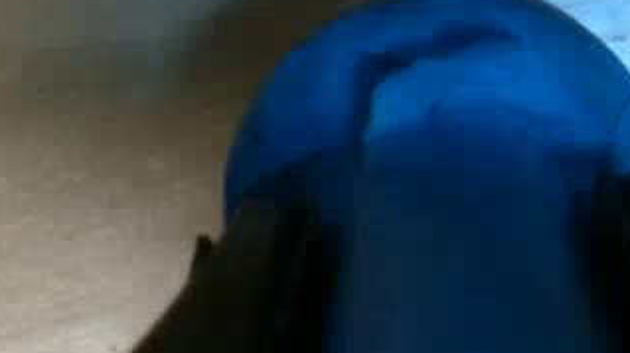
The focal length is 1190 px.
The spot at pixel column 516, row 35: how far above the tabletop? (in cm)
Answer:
Measured up from the tabletop, the spot at pixel column 516, row 35 is at 4.8 centimetres.
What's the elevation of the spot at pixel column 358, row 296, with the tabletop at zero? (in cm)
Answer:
The spot at pixel column 358, row 296 is 7.8 centimetres above the tabletop.
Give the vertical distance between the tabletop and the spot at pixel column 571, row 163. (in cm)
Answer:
The spot at pixel column 571, row 163 is 5.7 centimetres above the tabletop.
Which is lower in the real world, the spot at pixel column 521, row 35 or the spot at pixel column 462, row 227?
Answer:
Of the spot at pixel column 521, row 35 and the spot at pixel column 462, row 227, the spot at pixel column 521, row 35 is lower.
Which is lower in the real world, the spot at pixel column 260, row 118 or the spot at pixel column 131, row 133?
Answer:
Of the spot at pixel column 260, row 118 and the spot at pixel column 131, row 133, the spot at pixel column 131, row 133 is lower.
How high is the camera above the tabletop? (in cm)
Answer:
The camera is 17.1 centimetres above the tabletop.
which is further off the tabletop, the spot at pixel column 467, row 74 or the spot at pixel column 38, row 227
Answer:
The one that's higher is the spot at pixel column 467, row 74.
